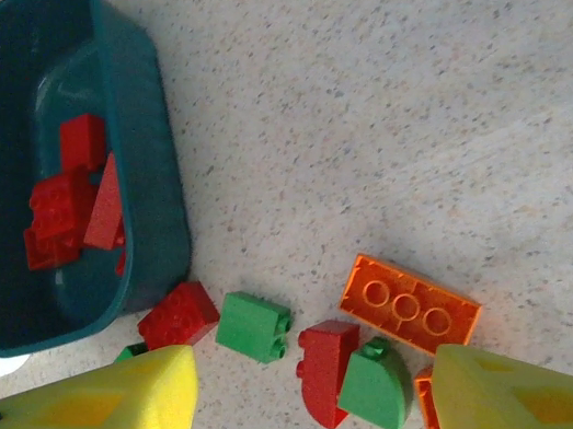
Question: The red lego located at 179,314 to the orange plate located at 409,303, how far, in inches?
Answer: It's about 5.7 inches.

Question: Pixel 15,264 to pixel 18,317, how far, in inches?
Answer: It's about 1.7 inches.

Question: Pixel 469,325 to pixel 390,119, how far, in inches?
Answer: It's about 4.6 inches.

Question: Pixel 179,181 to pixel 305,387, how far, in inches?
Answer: It's about 6.4 inches.

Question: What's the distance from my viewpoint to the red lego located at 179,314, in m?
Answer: About 0.275 meters from the camera.

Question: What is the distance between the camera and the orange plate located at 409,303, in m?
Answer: I'd estimate 0.210 meters.

